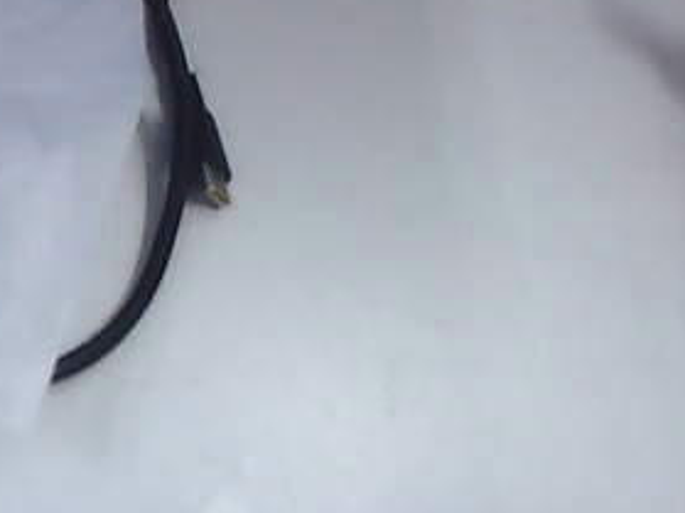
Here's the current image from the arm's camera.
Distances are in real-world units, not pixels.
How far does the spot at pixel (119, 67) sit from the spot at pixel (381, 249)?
approximately 7.2 cm
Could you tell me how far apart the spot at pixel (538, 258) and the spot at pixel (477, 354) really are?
approximately 3.6 cm
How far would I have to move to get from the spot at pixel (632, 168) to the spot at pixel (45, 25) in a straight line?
approximately 15.7 cm
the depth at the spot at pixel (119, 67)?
approximately 20.2 cm
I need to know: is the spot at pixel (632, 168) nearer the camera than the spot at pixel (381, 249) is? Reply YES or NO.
NO
